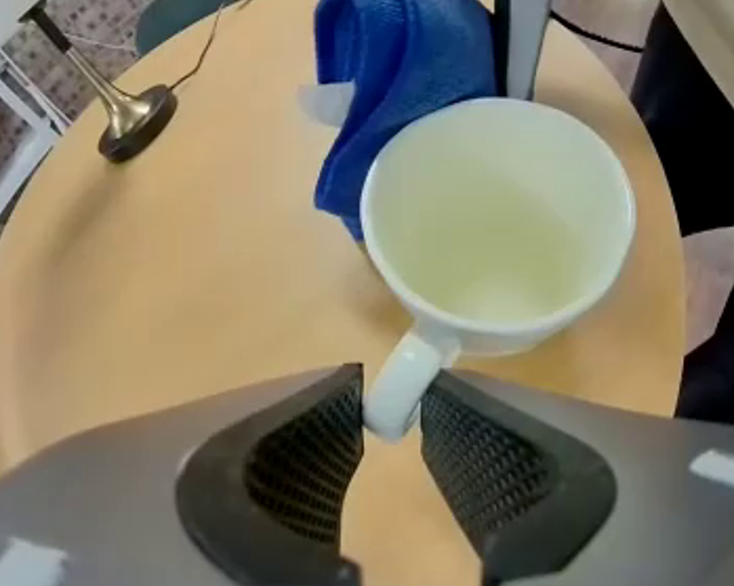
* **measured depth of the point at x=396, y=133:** 10.6cm.
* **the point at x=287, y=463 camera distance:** 7.5cm.
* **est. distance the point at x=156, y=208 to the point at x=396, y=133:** 28.0cm.
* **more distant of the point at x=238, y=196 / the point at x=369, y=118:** The point at x=238, y=196.
